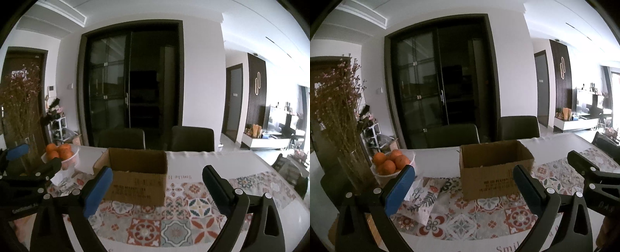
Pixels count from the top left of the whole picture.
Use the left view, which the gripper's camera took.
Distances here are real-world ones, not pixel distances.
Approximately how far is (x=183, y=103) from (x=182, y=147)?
0.734 metres

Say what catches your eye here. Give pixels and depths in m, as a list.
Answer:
- table [223, 165]: 0.588 m

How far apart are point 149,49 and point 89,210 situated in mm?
1827

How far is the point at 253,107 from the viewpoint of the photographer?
6.751ft

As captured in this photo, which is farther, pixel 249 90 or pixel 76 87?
pixel 249 90

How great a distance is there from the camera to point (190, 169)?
0.577m

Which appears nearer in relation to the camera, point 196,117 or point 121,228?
point 121,228

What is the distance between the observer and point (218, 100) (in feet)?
4.633

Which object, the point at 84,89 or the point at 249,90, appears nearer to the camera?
the point at 84,89

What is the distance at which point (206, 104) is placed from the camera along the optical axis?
1.434m

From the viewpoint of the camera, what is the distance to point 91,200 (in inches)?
2.69

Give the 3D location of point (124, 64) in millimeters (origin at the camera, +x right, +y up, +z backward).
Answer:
(-453, 950, -1415)

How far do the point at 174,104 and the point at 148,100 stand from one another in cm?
37.1

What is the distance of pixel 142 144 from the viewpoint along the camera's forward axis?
2.658ft

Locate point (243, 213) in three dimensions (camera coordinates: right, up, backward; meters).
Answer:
(0.053, -0.049, -0.046)

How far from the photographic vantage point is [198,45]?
1.172m

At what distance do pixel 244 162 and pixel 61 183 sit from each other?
0.958 metres

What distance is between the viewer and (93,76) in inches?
57.90
